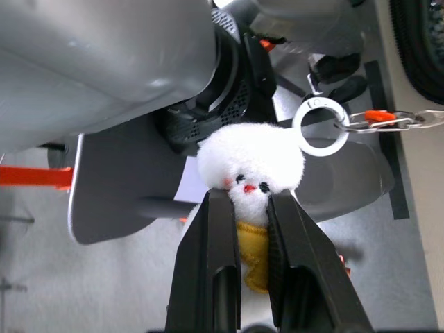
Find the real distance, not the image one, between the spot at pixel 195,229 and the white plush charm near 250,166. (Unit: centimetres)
~2.8cm.
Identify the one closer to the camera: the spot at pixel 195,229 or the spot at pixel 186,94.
The spot at pixel 195,229.
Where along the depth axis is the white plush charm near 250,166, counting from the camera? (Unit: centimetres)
~8.9cm.
